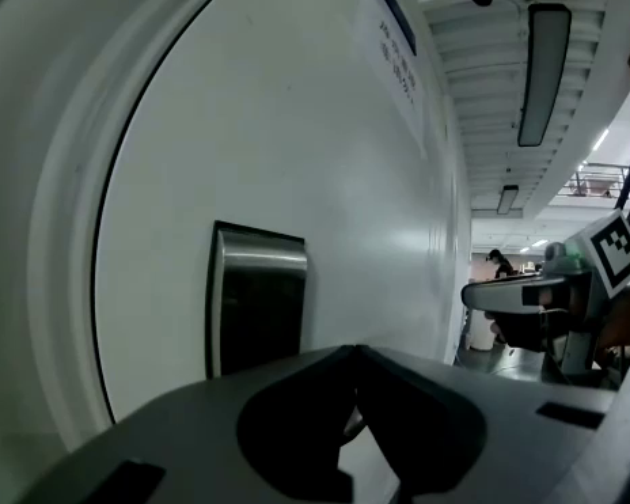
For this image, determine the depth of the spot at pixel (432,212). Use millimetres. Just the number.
507
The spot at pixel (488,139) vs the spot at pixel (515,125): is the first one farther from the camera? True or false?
true
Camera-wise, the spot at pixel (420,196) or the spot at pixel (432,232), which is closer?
spot at pixel (420,196)
